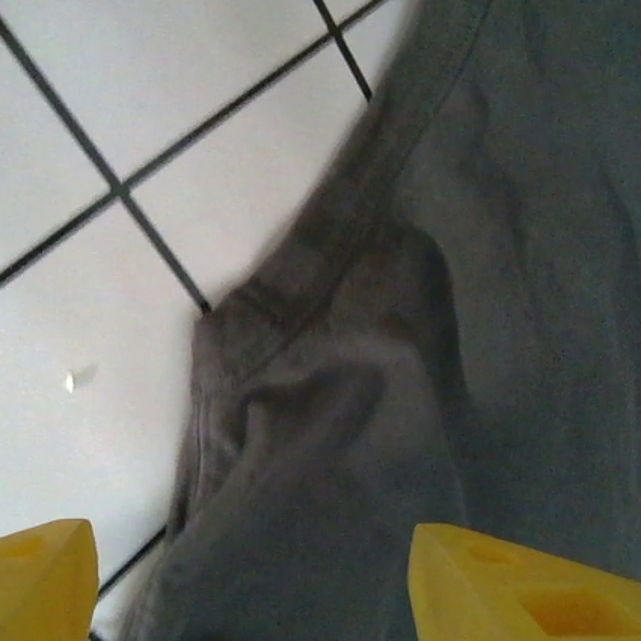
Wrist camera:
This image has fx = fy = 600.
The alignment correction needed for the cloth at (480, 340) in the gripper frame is 100 mm to the right and 44 mm down.
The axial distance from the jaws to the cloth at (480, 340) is 162 mm.
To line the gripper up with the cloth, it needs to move 100 mm to the right.
